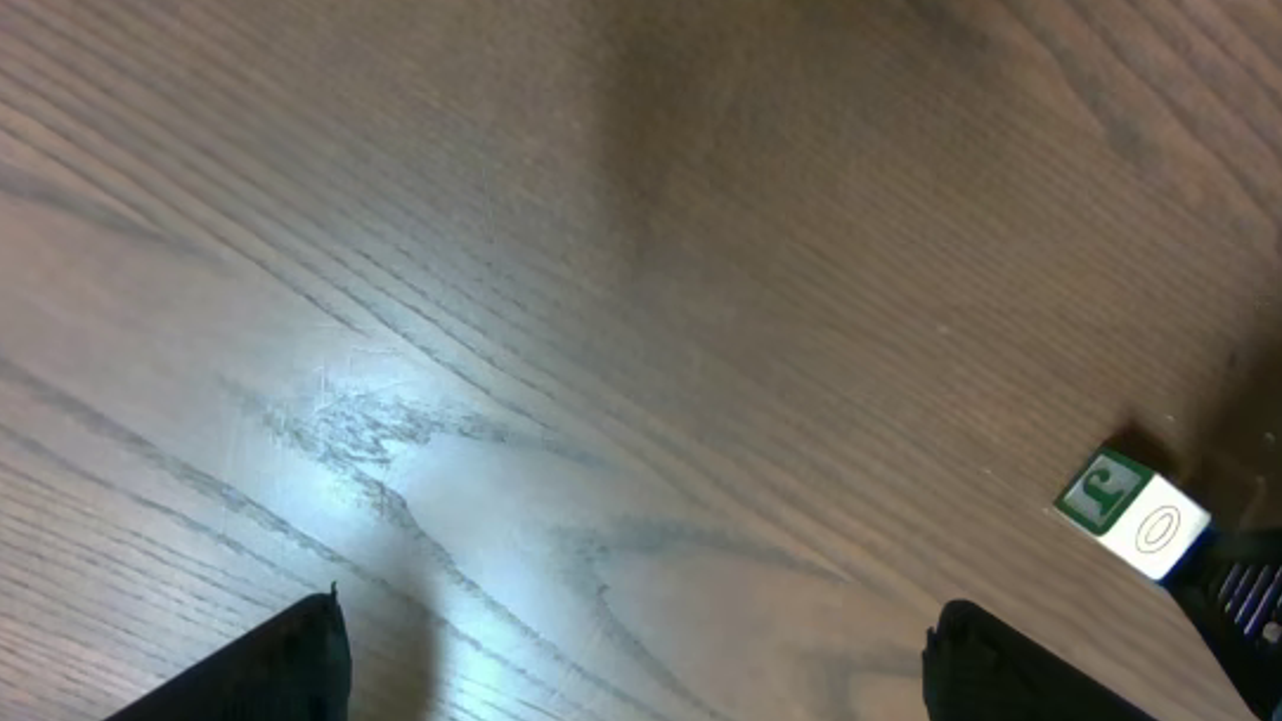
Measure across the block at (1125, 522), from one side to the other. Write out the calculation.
Real size ~ 3.1 cm
Opposite edges: (1106, 548), (1160, 476)
Size in the image = sqrt((1160 - 1106)**2 + (548 - 476)**2) = 90 px
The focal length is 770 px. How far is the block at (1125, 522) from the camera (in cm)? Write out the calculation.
Distance = focal length * real size / size in the image = 770 * 3.1 / 90 = 26.5 cm
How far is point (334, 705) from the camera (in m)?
0.092
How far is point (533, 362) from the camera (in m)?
0.262
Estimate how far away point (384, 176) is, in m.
0.244
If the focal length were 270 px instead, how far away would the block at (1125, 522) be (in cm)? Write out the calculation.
Distance = focal length * real size / size in the image = 270 * 3.1 / 90 = 9.3 cm
